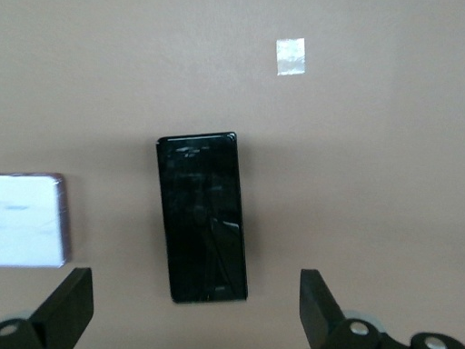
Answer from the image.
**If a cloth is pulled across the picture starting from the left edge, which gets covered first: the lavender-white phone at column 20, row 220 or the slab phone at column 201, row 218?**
the lavender-white phone

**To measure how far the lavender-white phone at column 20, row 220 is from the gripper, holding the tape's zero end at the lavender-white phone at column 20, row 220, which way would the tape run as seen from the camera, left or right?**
right

